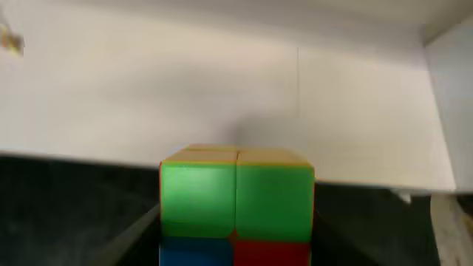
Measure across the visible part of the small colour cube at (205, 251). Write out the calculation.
Actual size ≈ 2.5 cm
Opposite edges: (160, 251), (231, 251)
Size in the image = 231 − 160 = 71 px
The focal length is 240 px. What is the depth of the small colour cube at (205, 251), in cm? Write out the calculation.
Depth = focal length × actual size / size in the image = 240 × 2.5 / 71 = 8.5 cm
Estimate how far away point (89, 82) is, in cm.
19.7
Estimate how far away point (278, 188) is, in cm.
7.9
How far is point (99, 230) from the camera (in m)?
0.24
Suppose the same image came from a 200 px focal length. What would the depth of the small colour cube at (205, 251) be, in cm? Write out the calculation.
Depth = focal length × actual size / size in the image = 200 × 2.5 / 71 = 7.0 cm
